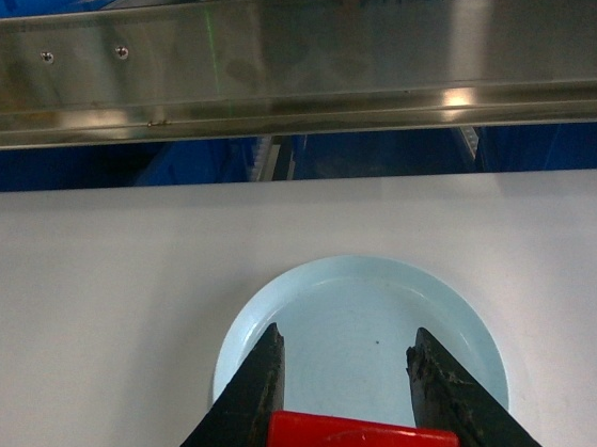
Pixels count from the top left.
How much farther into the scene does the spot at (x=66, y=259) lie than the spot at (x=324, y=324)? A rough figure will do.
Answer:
8cm.
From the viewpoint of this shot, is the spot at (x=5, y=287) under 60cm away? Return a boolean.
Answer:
True
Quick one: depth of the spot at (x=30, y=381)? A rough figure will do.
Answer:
31cm.
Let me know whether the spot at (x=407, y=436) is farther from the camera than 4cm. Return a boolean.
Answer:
True
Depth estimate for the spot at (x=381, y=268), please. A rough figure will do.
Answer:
33cm.
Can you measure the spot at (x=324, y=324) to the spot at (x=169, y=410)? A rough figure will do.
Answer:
12cm.
